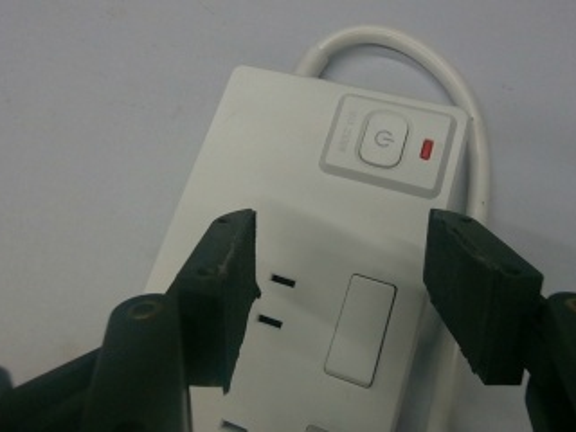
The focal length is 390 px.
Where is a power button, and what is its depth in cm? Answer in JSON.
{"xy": [386, 132], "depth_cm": 12.5}
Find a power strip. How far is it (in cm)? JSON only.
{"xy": [330, 155], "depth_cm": 12.7}
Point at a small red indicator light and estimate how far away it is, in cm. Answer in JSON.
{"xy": [427, 144], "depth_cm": 12.2}
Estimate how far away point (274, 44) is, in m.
0.17
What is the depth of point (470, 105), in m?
0.14
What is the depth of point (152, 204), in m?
0.16
